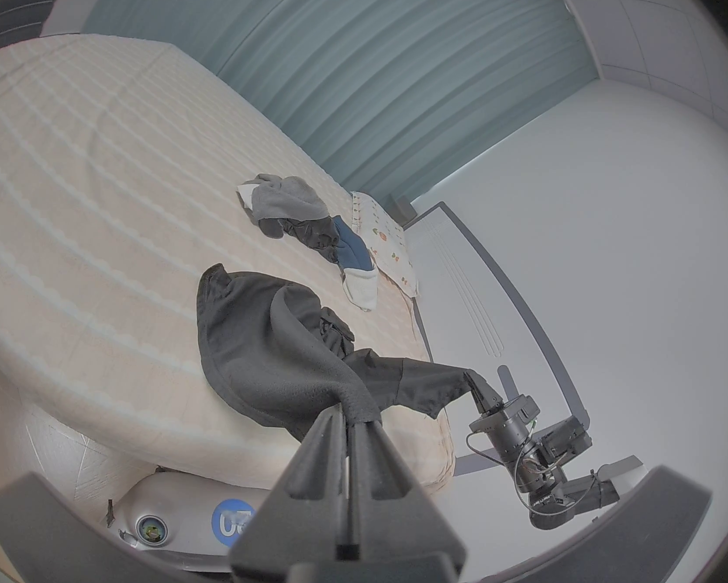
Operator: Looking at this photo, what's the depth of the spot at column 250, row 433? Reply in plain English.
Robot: Looks like 25.0 cm.
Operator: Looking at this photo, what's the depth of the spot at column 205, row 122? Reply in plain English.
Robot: Looks like 51.7 cm.
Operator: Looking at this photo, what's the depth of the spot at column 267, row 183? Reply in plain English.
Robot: Looks like 48.7 cm.
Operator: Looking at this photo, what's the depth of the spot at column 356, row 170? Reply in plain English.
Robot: Looks like 158.6 cm.
